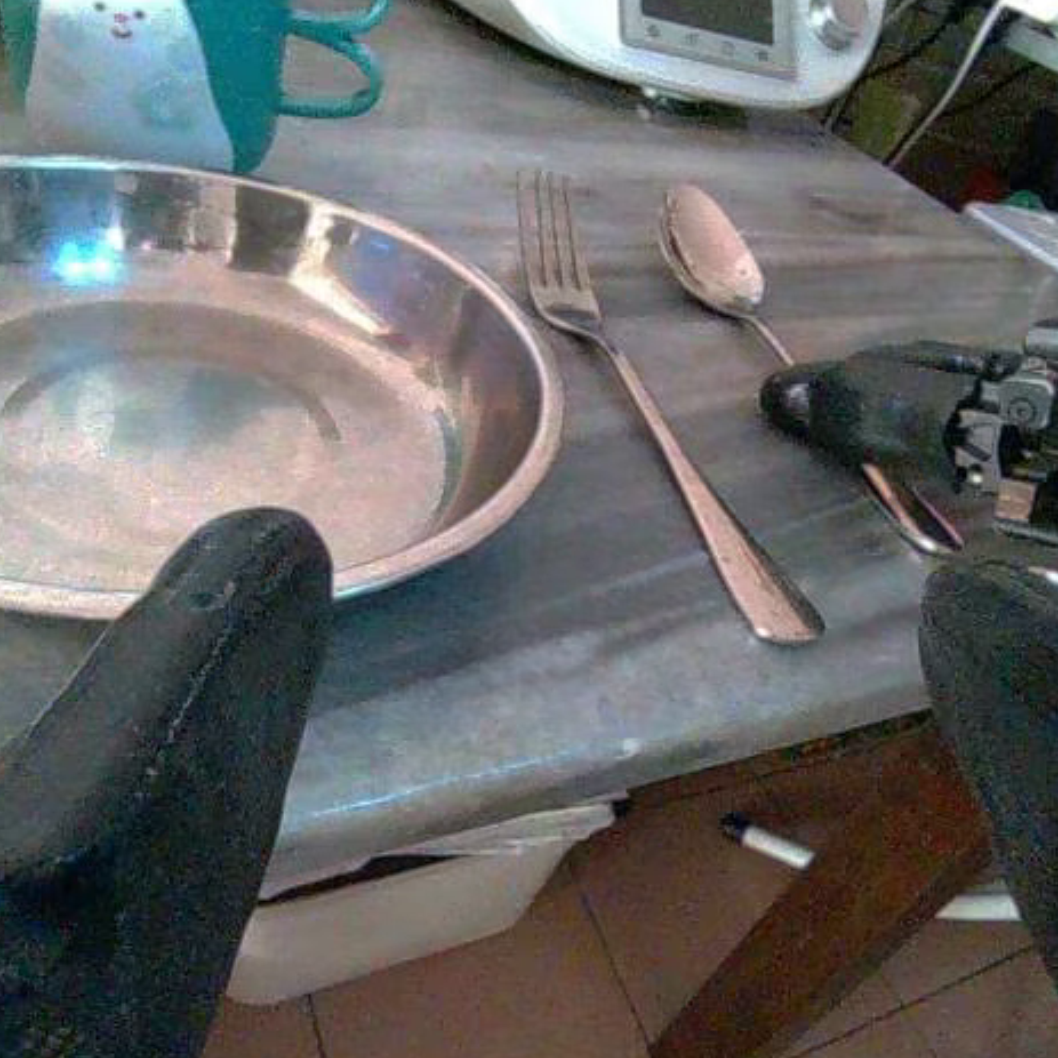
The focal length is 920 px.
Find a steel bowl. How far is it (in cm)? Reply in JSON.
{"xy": [87, 357], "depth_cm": 21.4}
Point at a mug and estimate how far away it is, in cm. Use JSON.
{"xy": [133, 62], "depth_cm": 24.7}
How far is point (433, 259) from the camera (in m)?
0.243
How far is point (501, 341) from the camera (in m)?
0.229
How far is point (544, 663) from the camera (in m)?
0.188
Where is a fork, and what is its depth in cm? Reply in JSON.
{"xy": [778, 611], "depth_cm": 21.9}
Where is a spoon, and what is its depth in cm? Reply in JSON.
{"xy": [702, 245], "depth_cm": 34.9}
